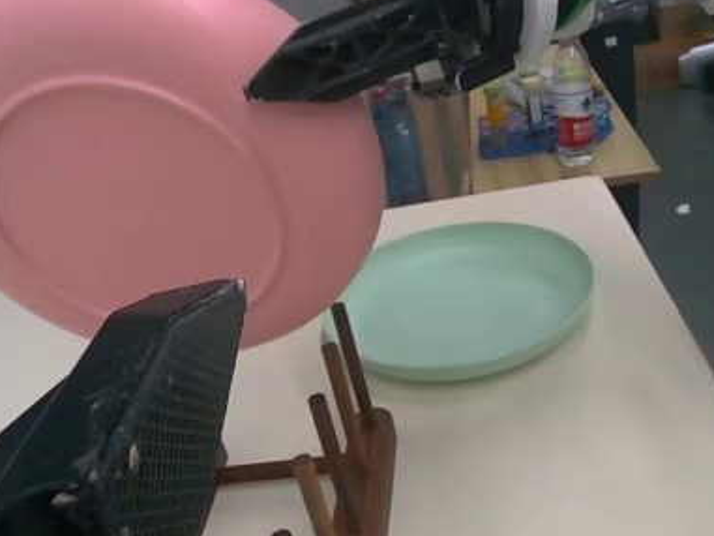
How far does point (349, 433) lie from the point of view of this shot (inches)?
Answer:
approx. 14.9 in
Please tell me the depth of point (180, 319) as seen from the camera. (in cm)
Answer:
approx. 8.3 cm
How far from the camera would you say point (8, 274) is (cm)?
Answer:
approx. 28.4 cm
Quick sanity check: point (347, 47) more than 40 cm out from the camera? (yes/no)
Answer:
no
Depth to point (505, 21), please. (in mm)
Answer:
approx. 266 mm
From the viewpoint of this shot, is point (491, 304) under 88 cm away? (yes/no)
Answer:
yes
